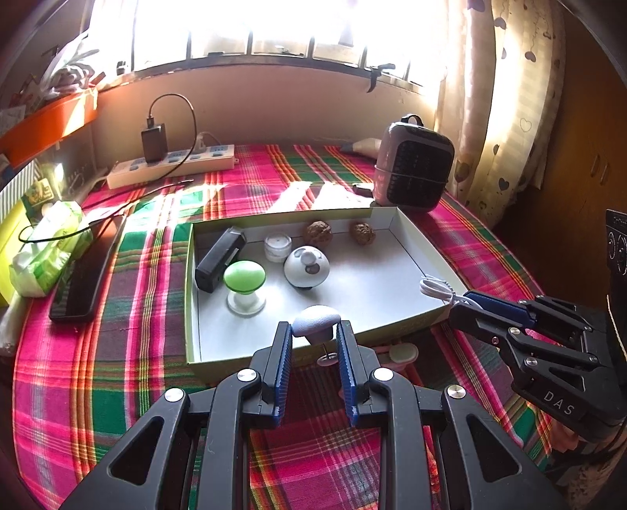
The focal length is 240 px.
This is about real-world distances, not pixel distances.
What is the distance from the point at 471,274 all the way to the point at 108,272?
0.438 meters

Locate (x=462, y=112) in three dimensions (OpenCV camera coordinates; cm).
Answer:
(34.2, -33.5, 41.1)

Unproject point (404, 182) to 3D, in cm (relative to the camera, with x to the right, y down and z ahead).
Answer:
(12.7, -10.3, 31.4)

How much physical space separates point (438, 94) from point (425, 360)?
0.594 m

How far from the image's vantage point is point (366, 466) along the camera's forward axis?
112 mm

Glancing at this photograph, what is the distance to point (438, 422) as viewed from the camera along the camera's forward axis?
0.191ft

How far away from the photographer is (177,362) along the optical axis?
147 mm

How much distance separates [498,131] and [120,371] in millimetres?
1040

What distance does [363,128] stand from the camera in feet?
1.870

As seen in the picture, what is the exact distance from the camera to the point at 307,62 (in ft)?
1.384

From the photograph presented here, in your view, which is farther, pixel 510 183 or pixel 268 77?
pixel 510 183

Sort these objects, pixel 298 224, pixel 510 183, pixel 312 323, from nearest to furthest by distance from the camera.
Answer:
pixel 312 323
pixel 298 224
pixel 510 183

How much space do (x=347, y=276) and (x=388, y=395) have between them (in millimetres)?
172

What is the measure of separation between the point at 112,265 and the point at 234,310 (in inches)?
6.47

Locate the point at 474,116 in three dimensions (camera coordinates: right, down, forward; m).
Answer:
(0.339, -0.298, 0.366)

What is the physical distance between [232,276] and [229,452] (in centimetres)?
14.4

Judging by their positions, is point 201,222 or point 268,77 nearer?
point 201,222

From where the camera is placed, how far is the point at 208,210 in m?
0.288

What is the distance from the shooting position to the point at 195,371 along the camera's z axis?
0.125 meters

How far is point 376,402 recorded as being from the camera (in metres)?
0.066

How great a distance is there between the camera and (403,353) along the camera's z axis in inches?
6.26

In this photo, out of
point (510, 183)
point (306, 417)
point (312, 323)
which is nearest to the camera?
point (312, 323)

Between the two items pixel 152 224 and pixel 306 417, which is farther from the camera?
pixel 152 224
